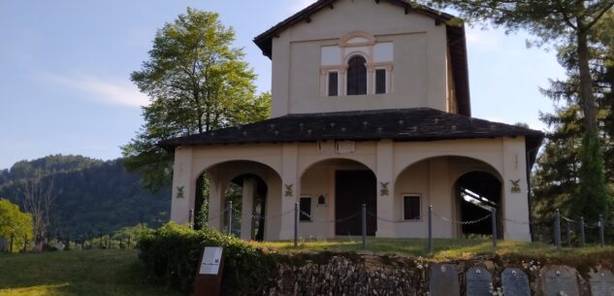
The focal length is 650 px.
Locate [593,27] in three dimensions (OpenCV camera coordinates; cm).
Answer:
(1112, -467, 2536)

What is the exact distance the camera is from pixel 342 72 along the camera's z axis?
25.7 m

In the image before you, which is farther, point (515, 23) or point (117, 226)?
point (117, 226)

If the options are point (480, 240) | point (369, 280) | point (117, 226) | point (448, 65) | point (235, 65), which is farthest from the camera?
point (117, 226)

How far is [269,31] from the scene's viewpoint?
2686 cm

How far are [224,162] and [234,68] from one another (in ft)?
33.7

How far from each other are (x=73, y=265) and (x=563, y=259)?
12101mm

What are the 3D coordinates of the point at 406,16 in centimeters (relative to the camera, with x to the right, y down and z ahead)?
(388, -513, 2538)

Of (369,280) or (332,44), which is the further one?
(332,44)

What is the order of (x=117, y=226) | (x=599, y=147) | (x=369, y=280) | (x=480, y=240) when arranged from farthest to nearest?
(x=117, y=226), (x=599, y=147), (x=480, y=240), (x=369, y=280)

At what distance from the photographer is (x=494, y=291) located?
1430 centimetres

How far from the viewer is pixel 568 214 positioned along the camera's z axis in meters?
22.8

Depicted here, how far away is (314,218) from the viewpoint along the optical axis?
24.5m

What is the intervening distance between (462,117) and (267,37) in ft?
29.5

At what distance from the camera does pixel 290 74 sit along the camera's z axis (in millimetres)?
26344

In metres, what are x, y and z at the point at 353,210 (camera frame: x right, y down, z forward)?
(1.74, 2.32, 24.41)

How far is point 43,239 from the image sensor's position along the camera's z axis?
91.9 ft

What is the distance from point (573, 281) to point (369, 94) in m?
12.4

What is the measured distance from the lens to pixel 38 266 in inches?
657

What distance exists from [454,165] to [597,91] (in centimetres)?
1708

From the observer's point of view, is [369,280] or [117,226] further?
[117,226]

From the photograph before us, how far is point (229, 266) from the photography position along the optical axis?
596 inches

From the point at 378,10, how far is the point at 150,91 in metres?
13.0
